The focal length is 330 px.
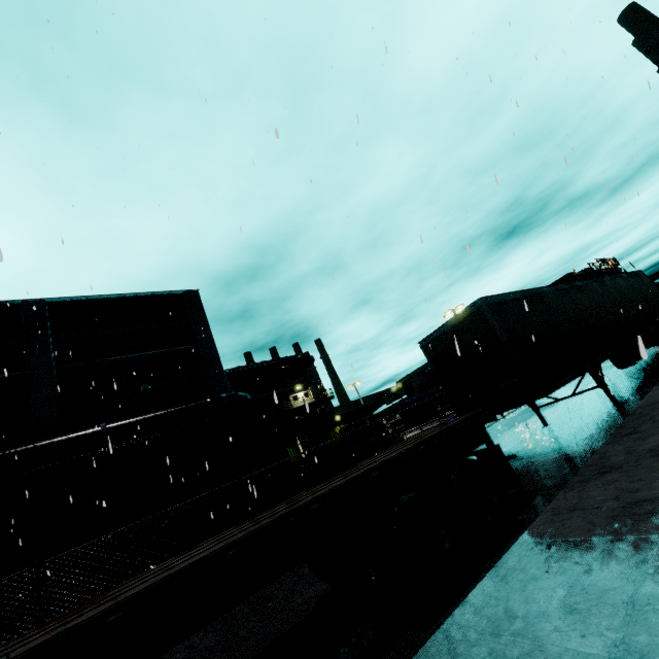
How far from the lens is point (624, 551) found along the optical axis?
8.20 feet

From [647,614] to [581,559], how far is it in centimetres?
79

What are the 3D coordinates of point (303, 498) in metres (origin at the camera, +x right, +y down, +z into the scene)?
(-0.36, 2.34, 4.54)

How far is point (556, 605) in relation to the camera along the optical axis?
2268 mm

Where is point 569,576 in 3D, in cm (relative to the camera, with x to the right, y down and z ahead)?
(183, 187, 250)

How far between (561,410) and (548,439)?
4.63 metres

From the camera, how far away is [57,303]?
1811 cm

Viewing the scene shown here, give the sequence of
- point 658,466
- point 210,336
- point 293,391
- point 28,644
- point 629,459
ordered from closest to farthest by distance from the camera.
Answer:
point 28,644, point 658,466, point 629,459, point 210,336, point 293,391

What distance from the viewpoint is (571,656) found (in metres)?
1.85

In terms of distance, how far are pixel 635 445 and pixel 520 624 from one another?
364cm

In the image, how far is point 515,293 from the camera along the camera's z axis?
32.2 ft

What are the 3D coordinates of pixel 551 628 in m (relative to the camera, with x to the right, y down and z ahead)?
(1.41, 1.90, 2.10)

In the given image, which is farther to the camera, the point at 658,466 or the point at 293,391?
the point at 293,391

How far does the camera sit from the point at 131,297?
2025 cm

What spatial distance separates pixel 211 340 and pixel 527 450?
58.6 ft

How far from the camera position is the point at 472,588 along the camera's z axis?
12.6 feet

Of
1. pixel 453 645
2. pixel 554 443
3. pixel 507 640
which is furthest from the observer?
pixel 554 443

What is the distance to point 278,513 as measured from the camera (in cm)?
425

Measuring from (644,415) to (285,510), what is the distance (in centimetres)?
614

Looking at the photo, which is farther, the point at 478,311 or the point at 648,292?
the point at 648,292

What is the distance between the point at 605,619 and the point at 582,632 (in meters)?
0.17

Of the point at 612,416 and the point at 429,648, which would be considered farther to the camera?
the point at 612,416

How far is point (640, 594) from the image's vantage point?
204 centimetres
